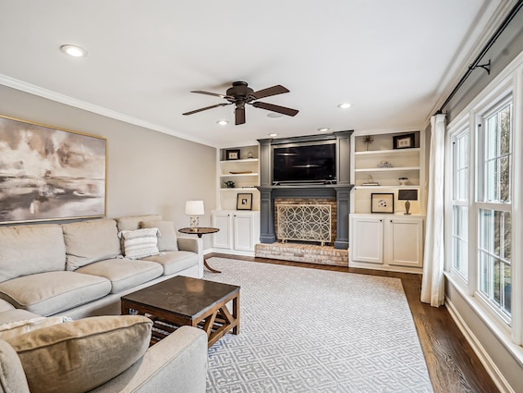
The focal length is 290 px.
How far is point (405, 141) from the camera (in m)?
4.883
